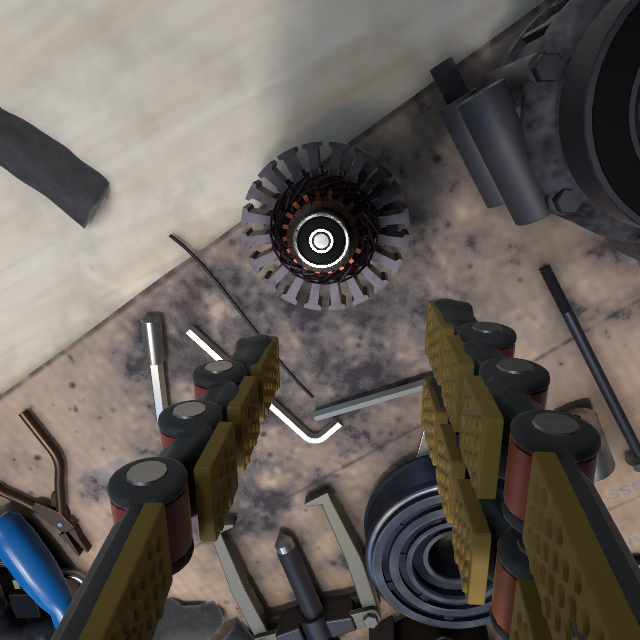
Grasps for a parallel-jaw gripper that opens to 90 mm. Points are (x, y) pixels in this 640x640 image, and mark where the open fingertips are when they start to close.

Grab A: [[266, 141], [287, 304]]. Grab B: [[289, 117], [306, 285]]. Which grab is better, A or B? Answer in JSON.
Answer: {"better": "A", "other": "finger_hits_object"}

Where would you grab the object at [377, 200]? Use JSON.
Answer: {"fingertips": [[291, 309], [422, 211]]}

